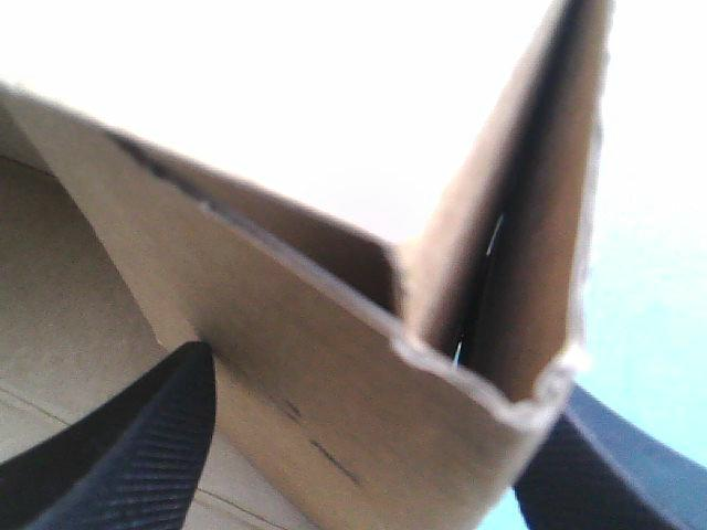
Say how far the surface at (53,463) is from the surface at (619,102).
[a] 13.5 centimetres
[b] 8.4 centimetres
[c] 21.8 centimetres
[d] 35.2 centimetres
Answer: [d] 35.2 centimetres
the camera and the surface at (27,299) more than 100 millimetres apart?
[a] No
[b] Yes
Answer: [b] Yes
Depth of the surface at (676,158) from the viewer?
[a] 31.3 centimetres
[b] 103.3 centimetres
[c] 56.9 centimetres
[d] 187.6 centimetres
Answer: [a] 31.3 centimetres
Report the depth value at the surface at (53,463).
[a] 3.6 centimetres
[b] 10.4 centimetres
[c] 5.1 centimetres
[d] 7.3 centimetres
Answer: [d] 7.3 centimetres
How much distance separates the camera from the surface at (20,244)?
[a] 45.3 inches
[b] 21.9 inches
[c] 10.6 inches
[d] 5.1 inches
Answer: [c] 10.6 inches
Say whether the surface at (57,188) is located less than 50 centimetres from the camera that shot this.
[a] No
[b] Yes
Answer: [b] Yes
